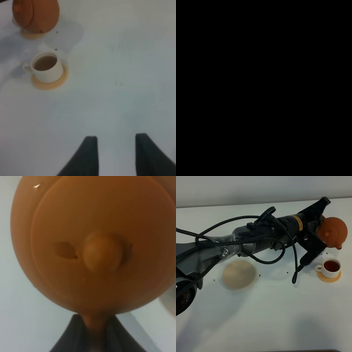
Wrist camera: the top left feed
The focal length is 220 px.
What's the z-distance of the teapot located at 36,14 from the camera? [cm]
Approx. 40.1 centimeters.
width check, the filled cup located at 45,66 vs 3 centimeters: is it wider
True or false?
True.
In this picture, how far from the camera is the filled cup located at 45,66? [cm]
Approx. 47.3 centimeters.
